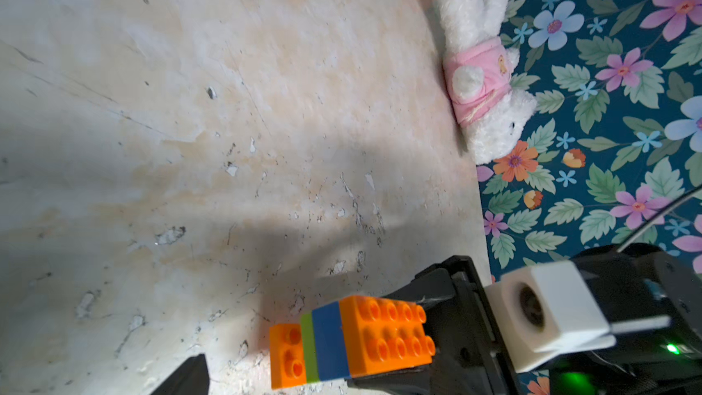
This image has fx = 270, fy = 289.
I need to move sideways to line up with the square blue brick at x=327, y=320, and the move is 2 mm right.
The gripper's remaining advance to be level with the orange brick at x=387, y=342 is 29 mm.
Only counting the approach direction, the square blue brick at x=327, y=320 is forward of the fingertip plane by 38 mm.
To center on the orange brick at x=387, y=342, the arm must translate right.
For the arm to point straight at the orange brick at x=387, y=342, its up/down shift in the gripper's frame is 23 mm down.
